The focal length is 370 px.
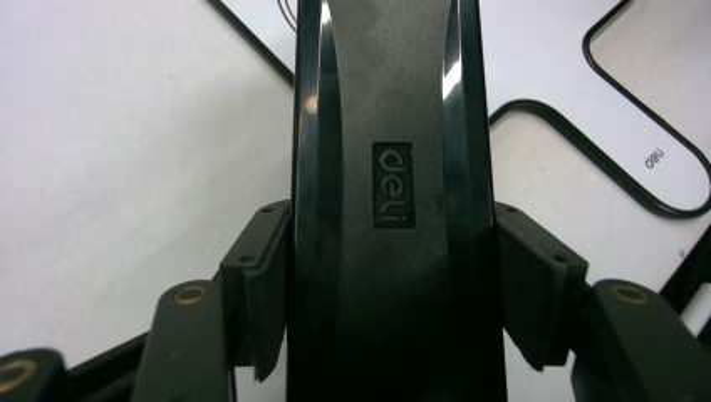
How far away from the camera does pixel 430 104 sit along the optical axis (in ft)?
0.279

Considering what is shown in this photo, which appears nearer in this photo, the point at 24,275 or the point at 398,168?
the point at 398,168

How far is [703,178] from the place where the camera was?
169mm

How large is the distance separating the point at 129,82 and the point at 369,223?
0.143m

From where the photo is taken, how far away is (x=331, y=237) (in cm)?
7.9

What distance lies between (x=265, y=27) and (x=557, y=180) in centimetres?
15.4

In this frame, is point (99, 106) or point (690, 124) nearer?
point (99, 106)

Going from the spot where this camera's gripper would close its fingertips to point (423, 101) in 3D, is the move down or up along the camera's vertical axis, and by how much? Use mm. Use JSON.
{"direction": "up", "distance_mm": 31}

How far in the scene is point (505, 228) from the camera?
78 mm

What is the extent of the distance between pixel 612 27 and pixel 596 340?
0.707 ft

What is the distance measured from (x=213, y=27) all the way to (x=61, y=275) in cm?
12.5

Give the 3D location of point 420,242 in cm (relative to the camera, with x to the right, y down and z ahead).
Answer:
(1.4, 0.9, 7.9)

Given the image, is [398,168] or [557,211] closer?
[398,168]

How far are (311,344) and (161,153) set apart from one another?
0.378 feet

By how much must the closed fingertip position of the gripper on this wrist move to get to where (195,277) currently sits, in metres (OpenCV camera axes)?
(-0.070, 0.021, 0.022)

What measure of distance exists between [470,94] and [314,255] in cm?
5.2

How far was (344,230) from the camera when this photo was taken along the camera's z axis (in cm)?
7.9

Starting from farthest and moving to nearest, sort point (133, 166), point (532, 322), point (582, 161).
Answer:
1. point (582, 161)
2. point (133, 166)
3. point (532, 322)

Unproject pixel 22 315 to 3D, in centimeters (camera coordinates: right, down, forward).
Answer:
(-11.5, 4.0, 12.5)

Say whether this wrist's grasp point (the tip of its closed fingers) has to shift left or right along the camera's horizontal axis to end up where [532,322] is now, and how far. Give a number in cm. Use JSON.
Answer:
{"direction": "right", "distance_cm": 2.4}

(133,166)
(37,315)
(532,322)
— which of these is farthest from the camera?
(133,166)

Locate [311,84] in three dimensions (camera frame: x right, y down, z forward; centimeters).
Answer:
(-1.0, -2.7, 8.5)

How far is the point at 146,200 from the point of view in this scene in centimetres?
14.4

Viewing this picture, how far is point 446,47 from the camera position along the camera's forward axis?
0.288 ft

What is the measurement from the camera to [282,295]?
0.077m

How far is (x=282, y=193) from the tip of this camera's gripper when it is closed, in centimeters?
5.5

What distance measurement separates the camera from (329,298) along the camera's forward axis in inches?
3.02
